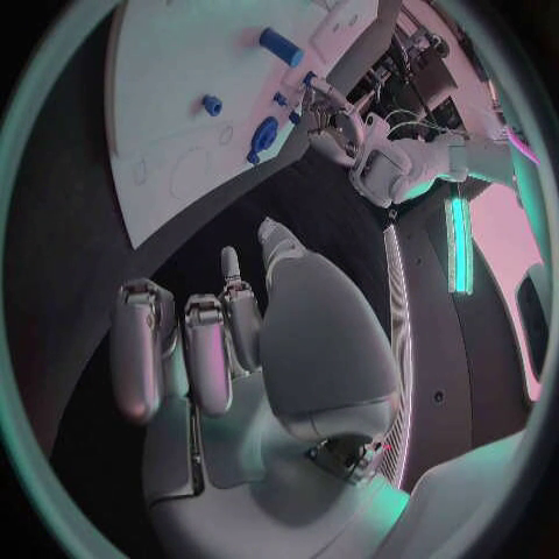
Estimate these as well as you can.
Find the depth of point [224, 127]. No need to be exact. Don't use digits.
Six inches.

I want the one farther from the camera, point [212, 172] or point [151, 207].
Point [212, 172].

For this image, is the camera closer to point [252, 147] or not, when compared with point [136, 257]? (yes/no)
No.

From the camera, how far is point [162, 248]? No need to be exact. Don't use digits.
Nine inches.

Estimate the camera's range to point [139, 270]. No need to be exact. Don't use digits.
Eight inches.

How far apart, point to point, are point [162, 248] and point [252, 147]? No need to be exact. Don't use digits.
Eight inches.

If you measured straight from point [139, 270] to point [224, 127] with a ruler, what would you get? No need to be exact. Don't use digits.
Eight inches.

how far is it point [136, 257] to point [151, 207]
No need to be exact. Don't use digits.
Three inches.

